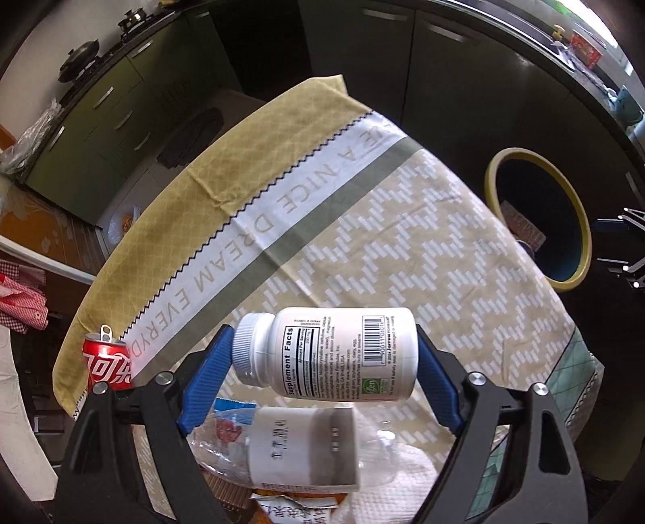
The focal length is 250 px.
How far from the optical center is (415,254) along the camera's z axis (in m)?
0.198

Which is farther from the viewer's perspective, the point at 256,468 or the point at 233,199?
the point at 233,199

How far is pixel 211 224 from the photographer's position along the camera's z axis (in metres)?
0.226

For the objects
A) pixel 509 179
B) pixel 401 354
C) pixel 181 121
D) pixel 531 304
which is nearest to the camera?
pixel 401 354

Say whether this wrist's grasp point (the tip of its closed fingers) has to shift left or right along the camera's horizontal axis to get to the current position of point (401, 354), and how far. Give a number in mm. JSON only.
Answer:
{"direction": "right", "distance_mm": 32}

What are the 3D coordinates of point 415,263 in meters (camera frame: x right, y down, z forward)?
(0.079, -0.001, 0.196)

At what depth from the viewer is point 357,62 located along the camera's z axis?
583 millimetres

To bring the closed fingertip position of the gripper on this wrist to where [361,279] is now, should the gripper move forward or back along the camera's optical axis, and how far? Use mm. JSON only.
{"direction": "forward", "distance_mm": 67}

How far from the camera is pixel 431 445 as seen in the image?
0.495ft

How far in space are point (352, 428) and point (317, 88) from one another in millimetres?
325

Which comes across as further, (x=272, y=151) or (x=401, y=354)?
(x=272, y=151)

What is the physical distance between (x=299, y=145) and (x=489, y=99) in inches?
21.64

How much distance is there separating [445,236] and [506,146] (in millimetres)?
566

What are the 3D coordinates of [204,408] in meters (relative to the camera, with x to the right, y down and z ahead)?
(-0.043, 0.054, 0.073)

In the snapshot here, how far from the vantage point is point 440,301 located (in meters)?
0.185

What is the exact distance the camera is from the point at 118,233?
950 millimetres

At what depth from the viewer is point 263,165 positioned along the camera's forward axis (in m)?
0.231

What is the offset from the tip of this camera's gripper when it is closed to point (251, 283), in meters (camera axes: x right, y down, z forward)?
(-0.059, -0.018, 0.077)

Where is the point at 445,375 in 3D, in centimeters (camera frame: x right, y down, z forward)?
(4.5, 4.0, 7.5)

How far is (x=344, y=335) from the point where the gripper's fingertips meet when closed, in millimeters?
35

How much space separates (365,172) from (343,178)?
2.3 cm

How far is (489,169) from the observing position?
260mm

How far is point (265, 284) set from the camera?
20.6 centimetres

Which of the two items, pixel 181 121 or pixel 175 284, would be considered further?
pixel 181 121

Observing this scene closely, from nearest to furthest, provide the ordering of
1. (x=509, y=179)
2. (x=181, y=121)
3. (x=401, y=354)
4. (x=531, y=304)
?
(x=401, y=354)
(x=531, y=304)
(x=509, y=179)
(x=181, y=121)

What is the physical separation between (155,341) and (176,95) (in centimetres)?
153.1

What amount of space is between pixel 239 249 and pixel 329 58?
0.805 meters
